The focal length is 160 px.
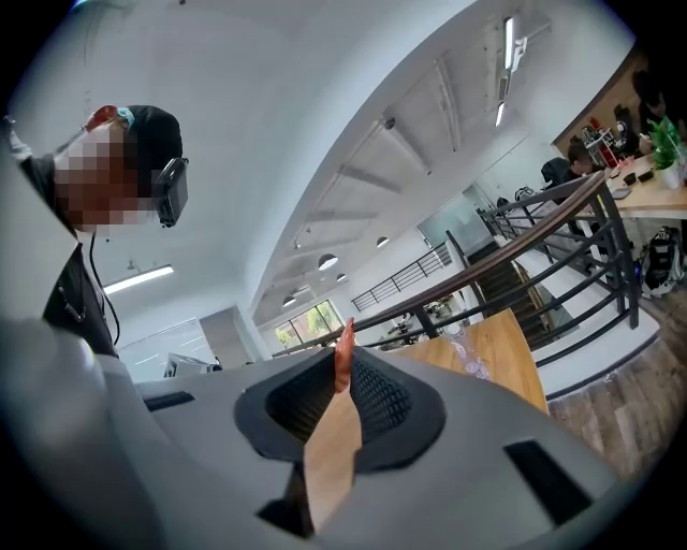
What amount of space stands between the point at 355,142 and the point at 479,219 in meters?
6.23

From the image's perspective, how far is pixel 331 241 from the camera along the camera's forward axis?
5696 millimetres

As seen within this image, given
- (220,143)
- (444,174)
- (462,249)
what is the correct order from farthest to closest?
(462,249) → (444,174) → (220,143)

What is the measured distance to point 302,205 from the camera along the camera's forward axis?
50.58 inches

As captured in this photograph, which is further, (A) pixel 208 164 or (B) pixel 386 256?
(B) pixel 386 256

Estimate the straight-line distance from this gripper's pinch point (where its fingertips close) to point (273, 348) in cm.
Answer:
633.9

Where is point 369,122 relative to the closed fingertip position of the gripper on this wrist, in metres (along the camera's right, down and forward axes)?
(0.158, -0.998, 0.717)

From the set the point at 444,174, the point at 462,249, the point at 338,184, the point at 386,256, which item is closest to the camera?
the point at 338,184

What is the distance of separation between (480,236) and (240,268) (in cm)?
728.6

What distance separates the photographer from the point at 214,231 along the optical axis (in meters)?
2.40

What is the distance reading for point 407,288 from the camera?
632.3cm

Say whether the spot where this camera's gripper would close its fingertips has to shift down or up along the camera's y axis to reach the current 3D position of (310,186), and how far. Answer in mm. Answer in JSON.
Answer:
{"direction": "up", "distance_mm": 688}

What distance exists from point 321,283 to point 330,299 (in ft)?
3.29

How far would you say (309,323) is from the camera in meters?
6.68

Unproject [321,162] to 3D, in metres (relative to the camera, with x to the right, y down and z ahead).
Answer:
(-0.167, -0.732, 0.979)

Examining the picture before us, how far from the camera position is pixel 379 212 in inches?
234.40

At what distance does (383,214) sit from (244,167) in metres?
5.21

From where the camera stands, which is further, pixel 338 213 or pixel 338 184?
pixel 338 213

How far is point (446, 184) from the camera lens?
4.69 metres

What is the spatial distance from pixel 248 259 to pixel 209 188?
4.034 feet

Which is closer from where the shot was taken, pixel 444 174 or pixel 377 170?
pixel 377 170

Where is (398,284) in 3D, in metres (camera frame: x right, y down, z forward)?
(2.183, 0.552, 6.547)

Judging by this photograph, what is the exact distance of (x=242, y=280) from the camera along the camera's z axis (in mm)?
2962

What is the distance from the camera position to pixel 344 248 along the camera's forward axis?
662.9cm

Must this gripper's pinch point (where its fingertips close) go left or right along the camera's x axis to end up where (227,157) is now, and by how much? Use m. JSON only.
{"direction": "left", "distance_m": 1.552}

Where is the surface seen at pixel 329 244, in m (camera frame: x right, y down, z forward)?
(-0.607, -0.941, 5.714)

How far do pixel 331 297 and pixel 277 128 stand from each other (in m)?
6.80
